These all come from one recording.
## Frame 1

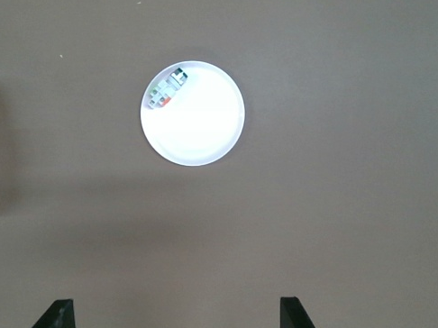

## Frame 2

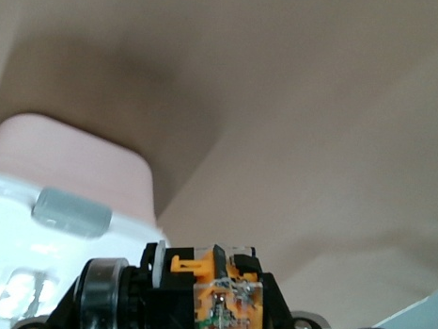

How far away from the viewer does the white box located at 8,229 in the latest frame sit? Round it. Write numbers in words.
thirty-one centimetres
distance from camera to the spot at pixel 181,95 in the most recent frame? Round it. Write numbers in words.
forty-two centimetres
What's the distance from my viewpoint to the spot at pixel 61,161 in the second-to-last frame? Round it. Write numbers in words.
sixty-three centimetres
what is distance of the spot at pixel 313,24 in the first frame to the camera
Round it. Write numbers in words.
sixty-four centimetres
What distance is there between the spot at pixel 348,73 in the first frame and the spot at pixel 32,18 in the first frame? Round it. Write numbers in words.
fifty-seven centimetres
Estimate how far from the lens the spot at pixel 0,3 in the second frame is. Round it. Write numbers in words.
thirty-three centimetres
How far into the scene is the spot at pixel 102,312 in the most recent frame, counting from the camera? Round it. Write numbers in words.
twelve centimetres
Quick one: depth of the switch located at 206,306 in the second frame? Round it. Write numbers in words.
twelve centimetres
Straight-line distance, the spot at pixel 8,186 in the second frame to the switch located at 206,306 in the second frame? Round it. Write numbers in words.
twenty-four centimetres
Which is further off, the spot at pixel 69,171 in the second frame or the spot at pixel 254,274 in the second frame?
the spot at pixel 69,171 in the second frame
